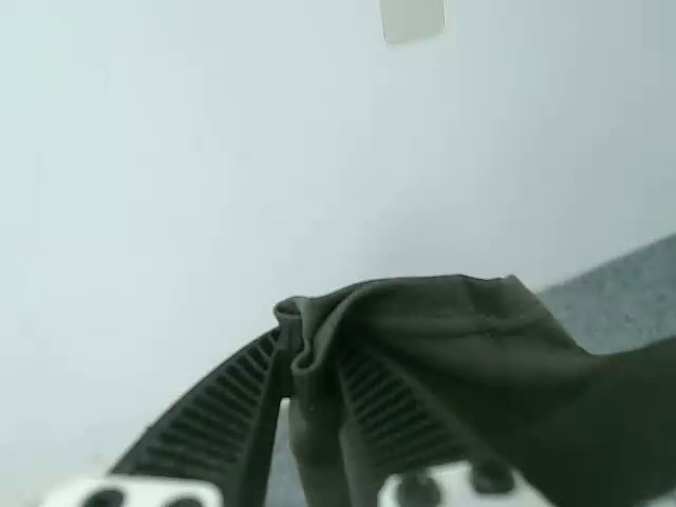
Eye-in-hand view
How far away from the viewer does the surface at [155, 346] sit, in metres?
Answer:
0.535 m.
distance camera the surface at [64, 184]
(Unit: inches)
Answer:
17.7 in.
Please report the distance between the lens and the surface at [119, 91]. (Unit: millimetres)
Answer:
427 mm.
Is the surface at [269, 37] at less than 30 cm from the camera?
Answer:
No.
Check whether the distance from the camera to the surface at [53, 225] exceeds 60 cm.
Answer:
No.
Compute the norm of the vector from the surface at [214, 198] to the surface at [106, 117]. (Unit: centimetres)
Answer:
12.0 cm.
